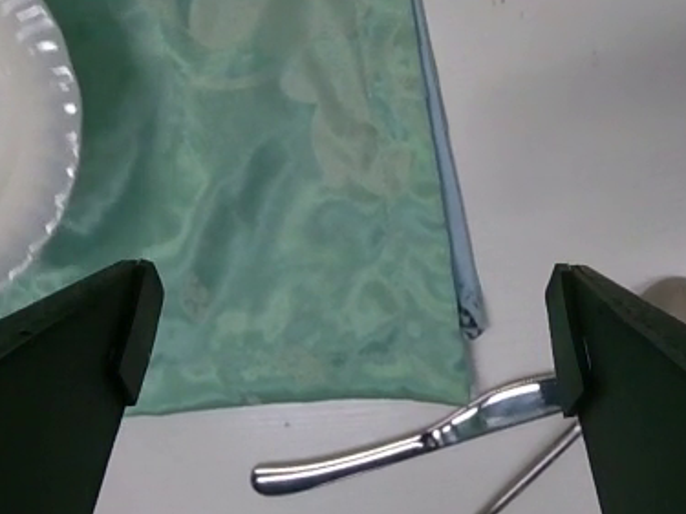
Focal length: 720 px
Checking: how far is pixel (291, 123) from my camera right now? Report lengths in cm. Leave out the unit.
35.6
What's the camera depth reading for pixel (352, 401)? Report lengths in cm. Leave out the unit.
40.2
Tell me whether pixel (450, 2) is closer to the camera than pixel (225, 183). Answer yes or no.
Yes
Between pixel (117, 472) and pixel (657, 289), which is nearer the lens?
pixel (657, 289)
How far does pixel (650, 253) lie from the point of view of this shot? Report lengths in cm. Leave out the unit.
33.4
